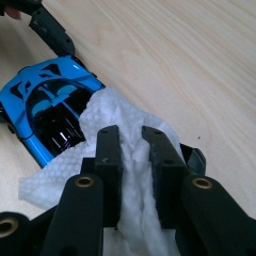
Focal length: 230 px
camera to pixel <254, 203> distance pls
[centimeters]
I'd estimate 13.7 centimeters.
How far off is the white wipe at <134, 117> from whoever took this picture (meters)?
The white wipe at <134, 117> sits about 0.107 meters away.
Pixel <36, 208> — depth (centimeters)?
I'd estimate 12.6 centimeters.
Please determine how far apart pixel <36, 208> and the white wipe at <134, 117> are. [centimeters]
Approximately 7.6 centimeters.
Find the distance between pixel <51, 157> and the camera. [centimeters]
Pixel <51, 157> sits about 11.9 centimeters away.
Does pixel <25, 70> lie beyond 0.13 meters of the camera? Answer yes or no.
Yes.
